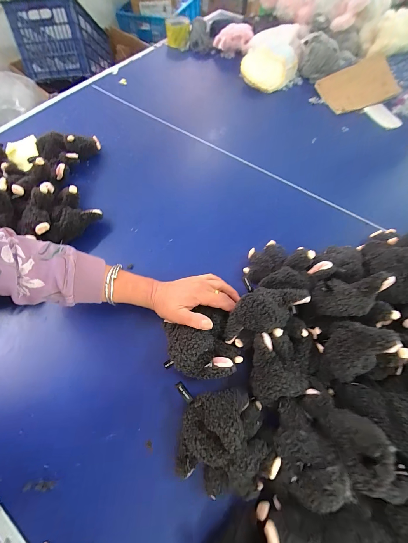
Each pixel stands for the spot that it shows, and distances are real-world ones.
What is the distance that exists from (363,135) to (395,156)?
0.326 ft

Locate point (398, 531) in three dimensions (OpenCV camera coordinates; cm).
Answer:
(21.5, 28.7, 24.4)

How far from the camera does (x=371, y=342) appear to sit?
0.27m

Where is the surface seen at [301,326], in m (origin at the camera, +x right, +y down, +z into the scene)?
(0.149, 0.084, 0.338)

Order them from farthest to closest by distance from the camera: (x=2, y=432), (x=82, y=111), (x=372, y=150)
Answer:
(x=82, y=111) → (x=372, y=150) → (x=2, y=432)

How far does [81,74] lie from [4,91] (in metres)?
0.38

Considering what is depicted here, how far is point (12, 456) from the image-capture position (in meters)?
0.31

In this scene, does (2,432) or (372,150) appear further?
(372,150)

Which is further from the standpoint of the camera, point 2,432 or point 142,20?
point 142,20

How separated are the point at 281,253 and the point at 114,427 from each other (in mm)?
385

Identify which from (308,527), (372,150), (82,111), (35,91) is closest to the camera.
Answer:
(308,527)

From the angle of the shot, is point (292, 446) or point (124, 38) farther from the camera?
point (124, 38)

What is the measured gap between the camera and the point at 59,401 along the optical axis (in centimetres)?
34.6

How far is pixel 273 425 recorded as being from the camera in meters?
0.30

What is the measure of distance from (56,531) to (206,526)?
189 mm

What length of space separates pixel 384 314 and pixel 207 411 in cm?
29.5

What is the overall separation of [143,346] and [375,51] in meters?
1.08

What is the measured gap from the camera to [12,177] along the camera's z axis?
1.418 feet

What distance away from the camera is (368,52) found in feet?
2.29

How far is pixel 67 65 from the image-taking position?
3.374ft

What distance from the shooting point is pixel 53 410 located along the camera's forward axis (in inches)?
13.35

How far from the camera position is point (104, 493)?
11.70 inches

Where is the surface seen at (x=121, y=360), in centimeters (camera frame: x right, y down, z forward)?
(-13.9, 15.2, 37.4)
